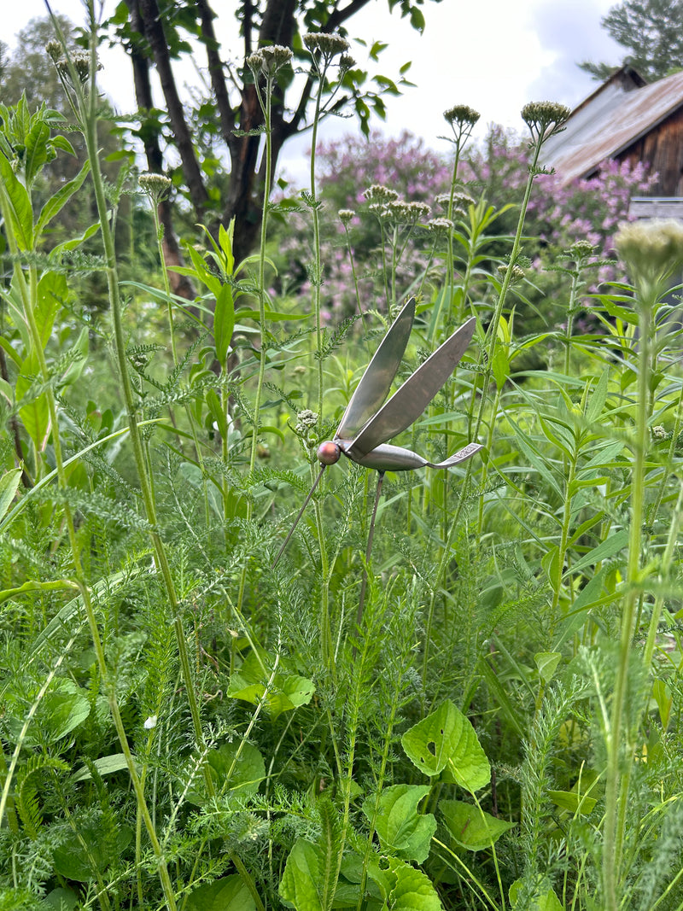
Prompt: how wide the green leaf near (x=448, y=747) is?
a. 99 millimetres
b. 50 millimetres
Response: b.

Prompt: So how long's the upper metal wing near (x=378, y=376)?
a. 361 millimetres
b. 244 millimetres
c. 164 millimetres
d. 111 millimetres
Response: d.

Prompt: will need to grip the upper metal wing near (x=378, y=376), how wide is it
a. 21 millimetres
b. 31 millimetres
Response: a.

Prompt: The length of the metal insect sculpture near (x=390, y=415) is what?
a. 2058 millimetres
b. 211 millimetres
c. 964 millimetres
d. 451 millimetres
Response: b.

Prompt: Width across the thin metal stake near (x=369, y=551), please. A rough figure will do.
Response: 4 millimetres

